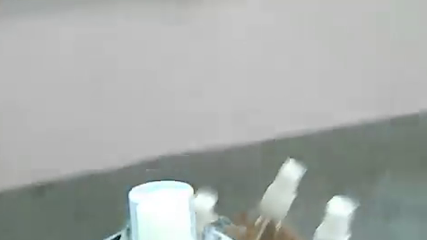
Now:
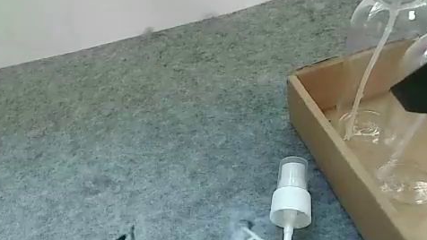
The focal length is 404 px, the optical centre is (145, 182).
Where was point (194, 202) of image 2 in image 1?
out of view
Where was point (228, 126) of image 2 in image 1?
out of view
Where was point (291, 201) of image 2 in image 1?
out of view
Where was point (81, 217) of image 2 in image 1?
out of view
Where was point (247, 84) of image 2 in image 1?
out of view
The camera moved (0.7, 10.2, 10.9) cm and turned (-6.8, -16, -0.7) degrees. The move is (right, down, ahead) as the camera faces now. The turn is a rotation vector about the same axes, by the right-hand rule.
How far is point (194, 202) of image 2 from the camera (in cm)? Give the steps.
In image 1: out of view, so can't triangulate
Depth ≈ 27.3 cm
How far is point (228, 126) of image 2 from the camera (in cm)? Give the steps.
In image 1: out of view, so can't triangulate
Depth ≈ 31.1 cm
